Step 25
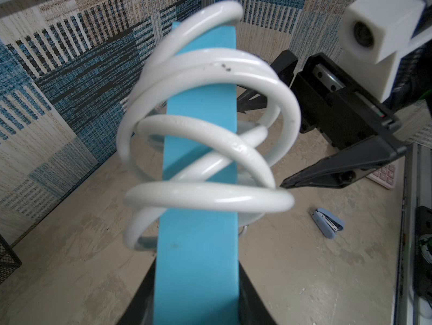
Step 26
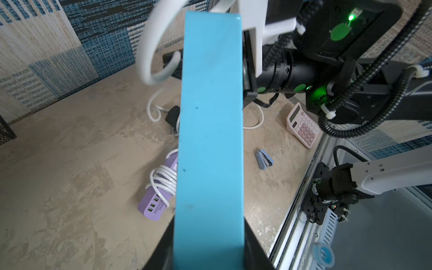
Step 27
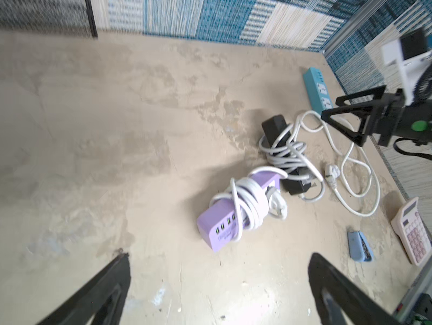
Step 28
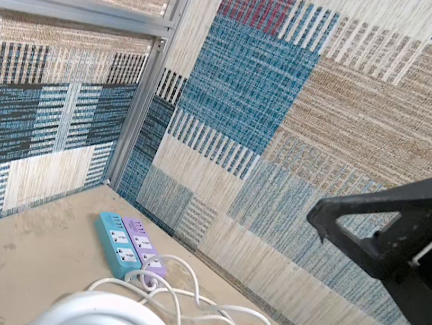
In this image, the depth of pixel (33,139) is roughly 60.9 centimeters.
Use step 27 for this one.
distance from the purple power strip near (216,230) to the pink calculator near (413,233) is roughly 57.8 centimeters
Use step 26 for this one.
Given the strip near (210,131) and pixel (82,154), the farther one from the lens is pixel (82,154).
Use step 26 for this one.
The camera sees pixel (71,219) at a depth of 33.9 centimeters.
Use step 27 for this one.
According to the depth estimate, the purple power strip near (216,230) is 25.6 centimeters from the camera.
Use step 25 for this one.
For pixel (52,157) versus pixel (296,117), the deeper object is pixel (52,157).
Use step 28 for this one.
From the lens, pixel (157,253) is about 76.3 centimeters away.
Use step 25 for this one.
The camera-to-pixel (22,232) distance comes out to 37.3 centimeters.
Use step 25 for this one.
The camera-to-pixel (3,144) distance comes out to 28.8 centimeters.
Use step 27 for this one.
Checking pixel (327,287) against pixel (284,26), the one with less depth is pixel (327,287).
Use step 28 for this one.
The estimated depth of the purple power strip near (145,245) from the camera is 71.1 centimeters.
